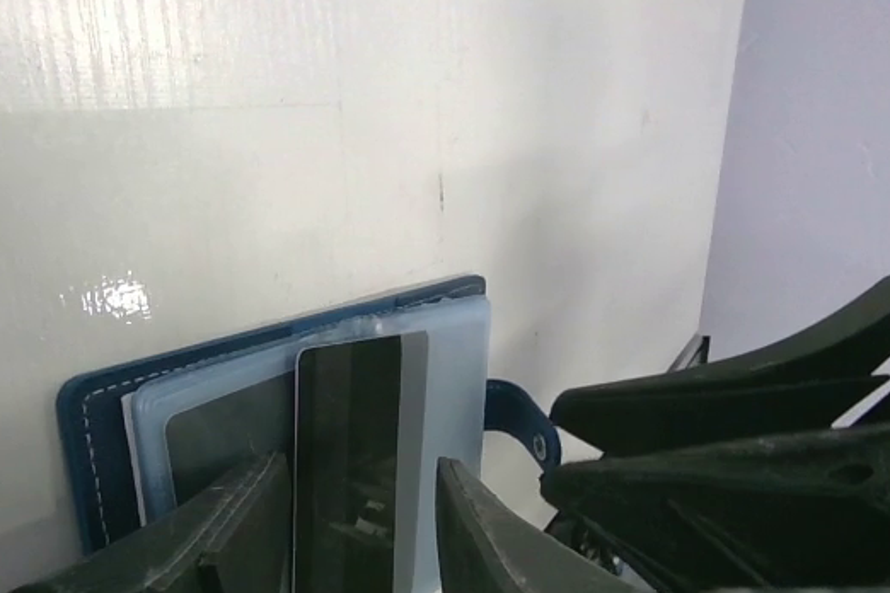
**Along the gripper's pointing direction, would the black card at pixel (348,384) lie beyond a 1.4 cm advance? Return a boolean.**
True

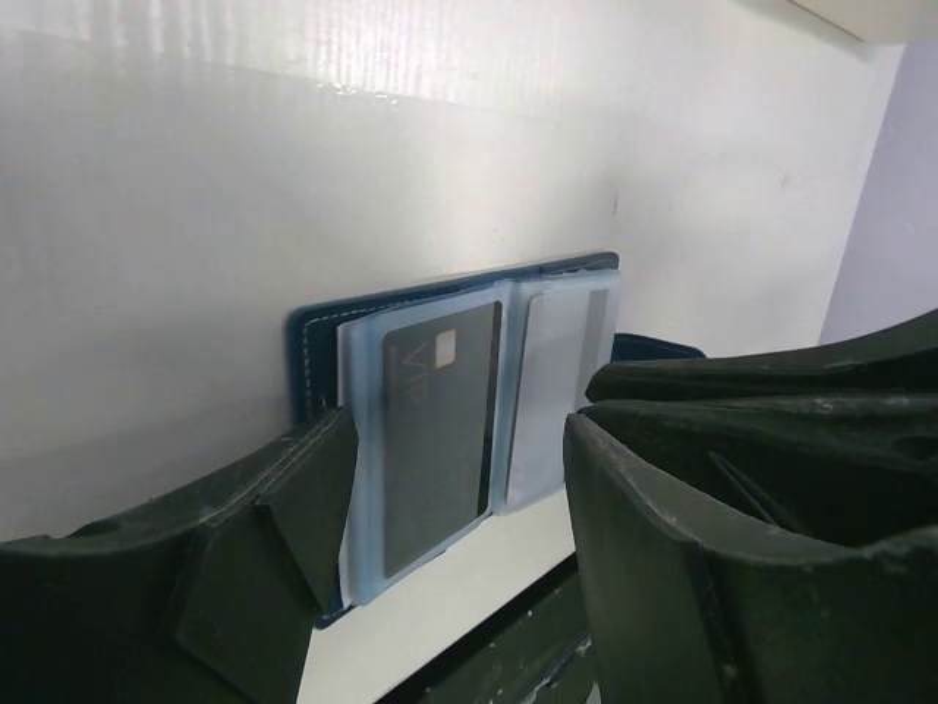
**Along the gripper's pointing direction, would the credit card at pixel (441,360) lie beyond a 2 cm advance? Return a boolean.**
True

